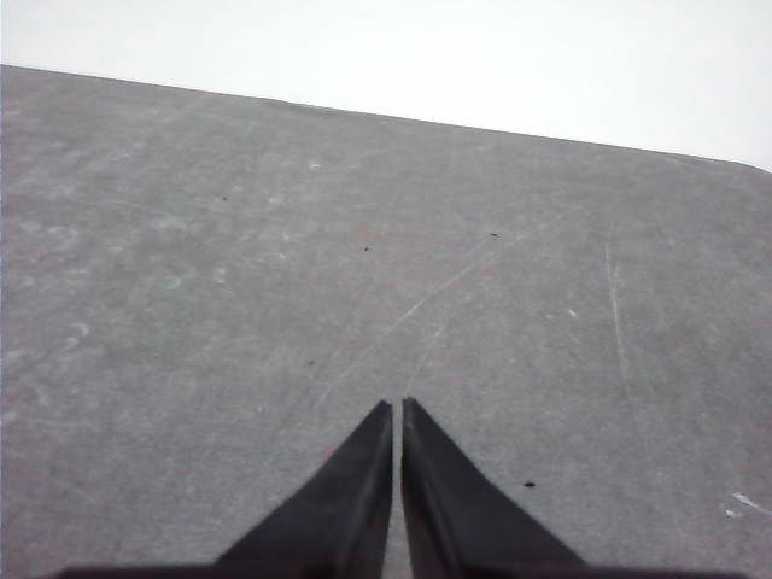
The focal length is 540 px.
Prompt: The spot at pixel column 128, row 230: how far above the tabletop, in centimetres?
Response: Its height is 0.0 centimetres.

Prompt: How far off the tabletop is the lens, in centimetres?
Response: The camera is at 20.5 centimetres.

